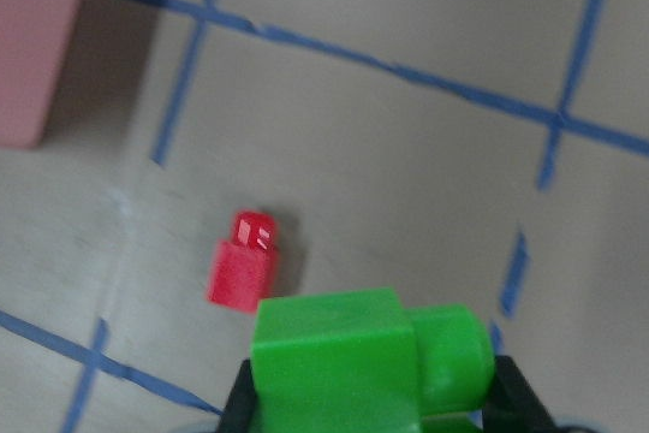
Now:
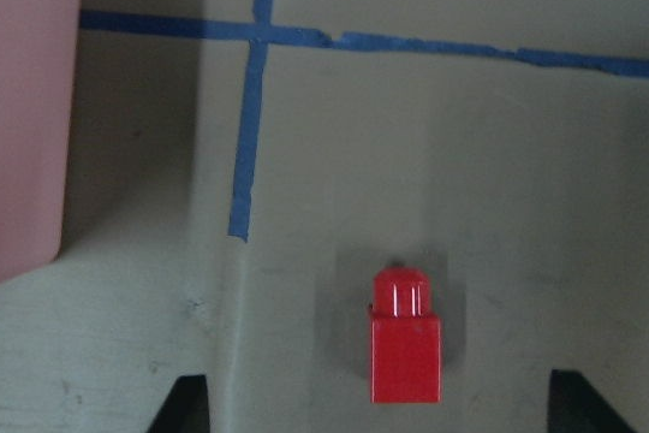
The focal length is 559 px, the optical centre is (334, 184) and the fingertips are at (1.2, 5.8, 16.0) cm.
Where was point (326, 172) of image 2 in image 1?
[228, 129]
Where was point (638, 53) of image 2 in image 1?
[491, 86]
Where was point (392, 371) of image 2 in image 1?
[226, 282]
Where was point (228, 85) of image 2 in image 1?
[174, 48]
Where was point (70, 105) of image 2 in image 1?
[64, 35]
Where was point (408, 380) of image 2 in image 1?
[236, 292]
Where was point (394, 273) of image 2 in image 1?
[250, 213]
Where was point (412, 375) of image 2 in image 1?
[240, 289]
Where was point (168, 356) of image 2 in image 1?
[88, 236]
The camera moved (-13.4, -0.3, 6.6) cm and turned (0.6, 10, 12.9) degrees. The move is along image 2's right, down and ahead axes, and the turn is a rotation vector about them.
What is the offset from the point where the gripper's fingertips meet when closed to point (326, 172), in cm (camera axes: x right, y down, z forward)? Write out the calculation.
Same point in image 1: (228, 129)
Lens distortion: small
Without the rotation = (228, 129) rotated by (-0.6, -10, -12.9) degrees = (114, 170)
Disparity in x = 114 - 326 = -212 px
Pixels from centre = 114 - 334 = -220 px
Depth = (focal length * move right - pixels from centre * move ahead) / disparity = (559 * (-13.4) - (-220) * 6.6) / (-212) = (-7490.6 - (-1452)) / (-212) = -6038.6 / (-212) = 28.5 cm
Right of the camera = (x - centre x) * depth / focal length = (326 - 334) * 28.5 / 559 = -0.4 cm
Down from the camera = (y - centre y) * depth / focal length = (172 - 184) * 28.5 / 559 = -0.6 cm
From the fingertips = (right, down, depth) - fingertips = (-0.4, -0.6, 28.5) - (1.2, 5.8, 16.0) = (-1.6, -6.4, 12.5) cm
Between the fingers? no
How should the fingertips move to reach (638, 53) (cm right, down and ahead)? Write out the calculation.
Same point in image 1: (491, 86)
Lens distortion: small
Without the rotation = (491, 86) rotated by (-0.6, -10, -12.9) degrees = (366, 74)
Disparity in x = 366 - 638 = -272 px
Pixels from centre = 366 - 334 = 32 px
Depth = (focal length * move right - pixels from centre * move ahead) / disparity = (559 * (-13.4) - 32 * 6.6) / (-272) = (-7490.6 - 211.2) / (-272) = -7701.8 / (-272) = 28.3 cm
Right of the camera = (x - centre x) * depth / focal length = (638 - 334) * 28.3 / 559 = 15.4 cm
Down from the camera = (y - centre y) * depth / focal length = (53 - 184) * 28.3 / 559 = -6.6 cm
From the fingertips = (right, down, depth) - fingertips = (15.4, -6.6, 28.3) - (1.2, 5.8, 16.0) = (14.2, -12.4, 12.3) cm
Between the fingers? no
